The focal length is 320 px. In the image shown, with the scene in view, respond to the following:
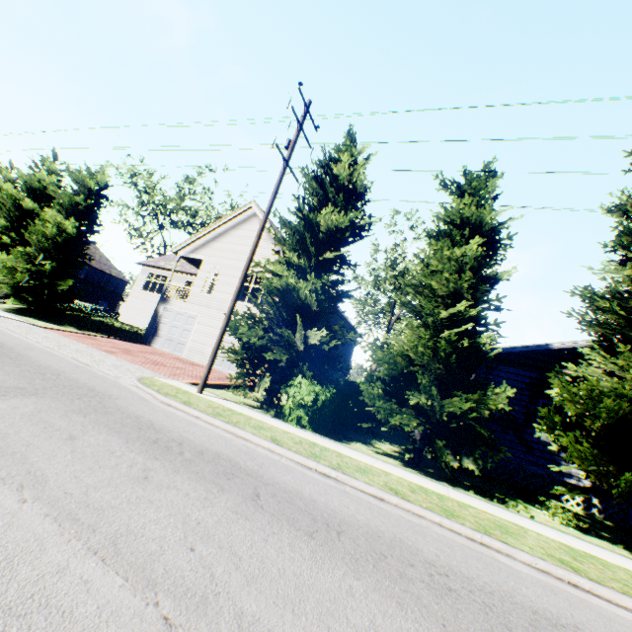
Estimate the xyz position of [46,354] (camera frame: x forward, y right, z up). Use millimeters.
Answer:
(9008, -7671, -1084)

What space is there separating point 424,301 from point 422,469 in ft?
17.4

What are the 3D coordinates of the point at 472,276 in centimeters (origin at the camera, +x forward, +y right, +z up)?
(981, 486, 121)

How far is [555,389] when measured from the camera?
10203 mm

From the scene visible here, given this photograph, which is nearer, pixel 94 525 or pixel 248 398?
pixel 94 525

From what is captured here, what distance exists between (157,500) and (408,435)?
1415 centimetres

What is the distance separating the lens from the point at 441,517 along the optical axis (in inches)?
204

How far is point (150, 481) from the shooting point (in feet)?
11.4

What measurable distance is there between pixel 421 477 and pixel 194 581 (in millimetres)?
7231

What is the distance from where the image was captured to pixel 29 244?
75.3 feet

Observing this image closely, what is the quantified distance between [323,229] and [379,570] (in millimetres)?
10725

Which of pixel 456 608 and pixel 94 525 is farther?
pixel 456 608

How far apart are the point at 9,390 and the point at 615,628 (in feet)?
28.4

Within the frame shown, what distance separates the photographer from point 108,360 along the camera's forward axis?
37.1 ft

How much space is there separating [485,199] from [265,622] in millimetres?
11712

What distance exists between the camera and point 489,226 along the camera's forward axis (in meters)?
10.3

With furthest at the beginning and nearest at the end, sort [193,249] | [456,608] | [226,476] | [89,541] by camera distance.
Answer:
[193,249], [226,476], [456,608], [89,541]

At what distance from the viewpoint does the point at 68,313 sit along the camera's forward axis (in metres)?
21.6

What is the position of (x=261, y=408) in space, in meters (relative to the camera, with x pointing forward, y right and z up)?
(12.14, -2.11, -3.55)

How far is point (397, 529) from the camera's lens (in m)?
4.39

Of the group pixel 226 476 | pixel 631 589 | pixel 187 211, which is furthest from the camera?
pixel 187 211

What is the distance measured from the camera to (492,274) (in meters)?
10.4

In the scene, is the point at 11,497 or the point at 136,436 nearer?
the point at 11,497
